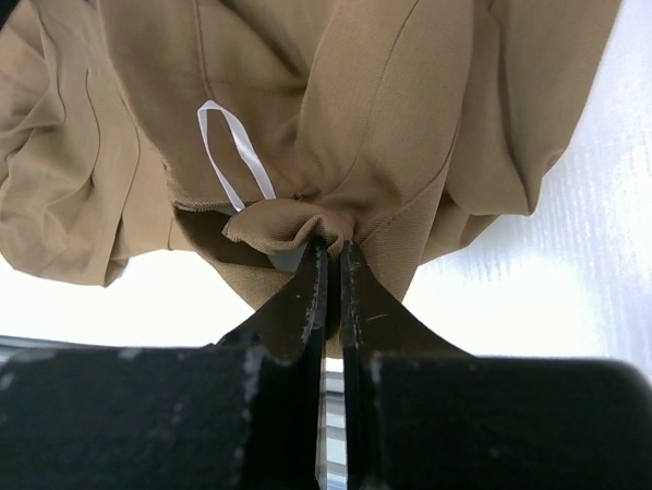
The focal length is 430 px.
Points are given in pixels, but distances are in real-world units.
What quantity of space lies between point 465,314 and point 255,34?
19.7 cm

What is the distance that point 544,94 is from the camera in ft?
0.65

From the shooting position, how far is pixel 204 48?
0.787 feet

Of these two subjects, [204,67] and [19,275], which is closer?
[204,67]

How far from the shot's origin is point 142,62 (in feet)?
0.78

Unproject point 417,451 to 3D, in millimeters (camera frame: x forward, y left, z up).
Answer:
(33, -7, -16)

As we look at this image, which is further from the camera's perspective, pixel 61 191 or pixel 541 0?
pixel 61 191

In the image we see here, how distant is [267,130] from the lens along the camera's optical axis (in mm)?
239

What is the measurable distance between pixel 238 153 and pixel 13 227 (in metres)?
0.32

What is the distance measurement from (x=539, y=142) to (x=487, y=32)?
0.06m

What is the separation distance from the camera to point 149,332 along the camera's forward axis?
1.227 feet

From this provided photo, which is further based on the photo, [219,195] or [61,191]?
[61,191]

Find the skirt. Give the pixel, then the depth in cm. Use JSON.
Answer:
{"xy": [364, 94], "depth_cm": 19.4}

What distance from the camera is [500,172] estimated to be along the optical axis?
0.688 ft

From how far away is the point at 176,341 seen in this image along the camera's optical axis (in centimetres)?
35.8

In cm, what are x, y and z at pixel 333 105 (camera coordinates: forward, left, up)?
(20.6, -0.3, 6.7)

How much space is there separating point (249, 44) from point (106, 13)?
0.08 metres

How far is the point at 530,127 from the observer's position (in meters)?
0.20
